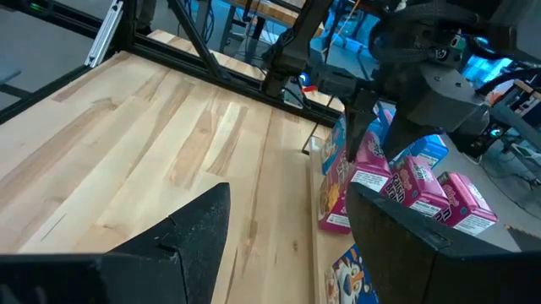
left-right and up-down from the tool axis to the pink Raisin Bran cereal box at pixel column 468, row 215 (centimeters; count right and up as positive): +23.1, -13.5
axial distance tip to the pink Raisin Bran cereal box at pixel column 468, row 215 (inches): 7.3
